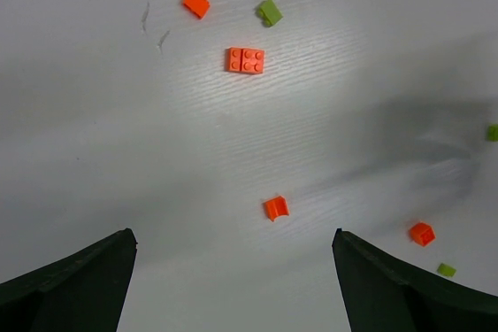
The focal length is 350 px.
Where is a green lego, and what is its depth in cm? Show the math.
Position in the image: (267, 11)
Opposite edges: (261, 2), (276, 22)
Size in the image = sqrt((276 - 261)^2 + (22 - 2)^2) = 25 px
Real size: about 1.7 cm
Depth = focal length * real size / size in the image = 350 * 1.7 / 25 = 23.8 cm
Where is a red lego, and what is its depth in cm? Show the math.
Position in the image: (246, 61)
Opposite edges: (228, 59), (263, 62)
Size in the image = sqrt((263 - 228)^2 + (62 - 59)^2) = 35 px
Real size: about 2.5 cm
Depth = focal length * real size / size in the image = 350 * 2.5 / 35 = 25.0 cm
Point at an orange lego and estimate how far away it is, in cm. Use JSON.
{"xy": [195, 2], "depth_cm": 23.0}
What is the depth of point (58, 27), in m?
0.22
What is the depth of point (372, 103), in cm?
29.6
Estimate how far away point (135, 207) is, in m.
0.26
